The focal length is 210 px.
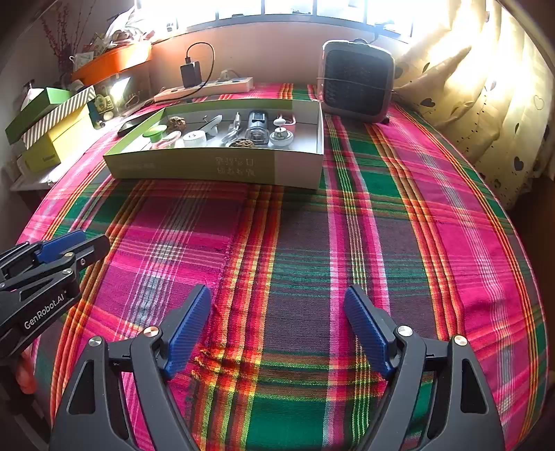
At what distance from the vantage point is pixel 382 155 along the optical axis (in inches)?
8.88

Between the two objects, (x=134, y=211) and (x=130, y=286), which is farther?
(x=134, y=211)

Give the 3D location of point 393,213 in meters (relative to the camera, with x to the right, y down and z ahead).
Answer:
(0.100, -0.017, 0.163)

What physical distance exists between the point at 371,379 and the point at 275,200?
5.70 inches

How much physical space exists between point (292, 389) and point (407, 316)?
0.268ft

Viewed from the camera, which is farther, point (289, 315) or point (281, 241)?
point (281, 241)

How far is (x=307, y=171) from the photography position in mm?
166

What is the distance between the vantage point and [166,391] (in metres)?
0.043

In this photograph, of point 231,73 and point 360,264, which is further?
point 231,73

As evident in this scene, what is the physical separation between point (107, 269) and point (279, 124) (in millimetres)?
213

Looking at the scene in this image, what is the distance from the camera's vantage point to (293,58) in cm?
43.9

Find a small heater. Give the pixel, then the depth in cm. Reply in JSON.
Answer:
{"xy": [357, 83], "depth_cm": 23.9}

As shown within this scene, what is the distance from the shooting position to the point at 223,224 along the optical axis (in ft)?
0.512

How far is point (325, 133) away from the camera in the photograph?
256mm

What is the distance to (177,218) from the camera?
160 millimetres

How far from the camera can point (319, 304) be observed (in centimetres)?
11.7

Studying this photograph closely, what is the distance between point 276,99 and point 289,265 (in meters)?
0.227

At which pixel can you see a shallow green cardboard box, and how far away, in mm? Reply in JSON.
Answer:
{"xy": [215, 166], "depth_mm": 175}

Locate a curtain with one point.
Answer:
(486, 103)

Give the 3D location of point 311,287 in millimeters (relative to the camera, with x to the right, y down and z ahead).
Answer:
(21, 32, 125)
